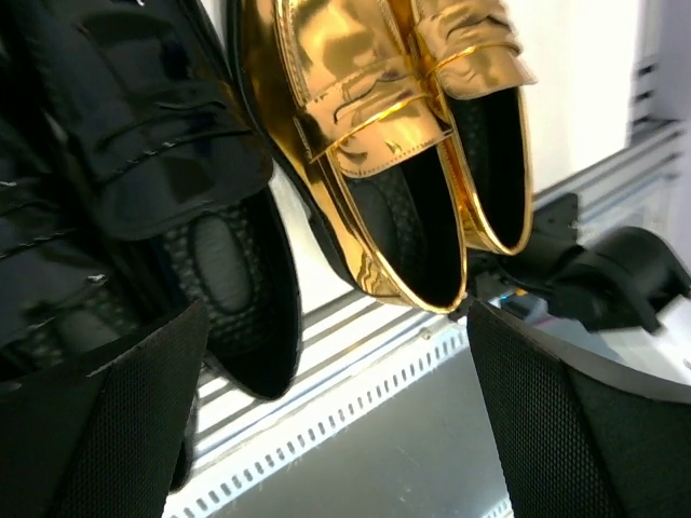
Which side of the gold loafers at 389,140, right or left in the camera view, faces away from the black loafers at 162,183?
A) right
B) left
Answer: A
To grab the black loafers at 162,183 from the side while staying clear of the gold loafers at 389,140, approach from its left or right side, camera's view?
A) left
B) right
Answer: A
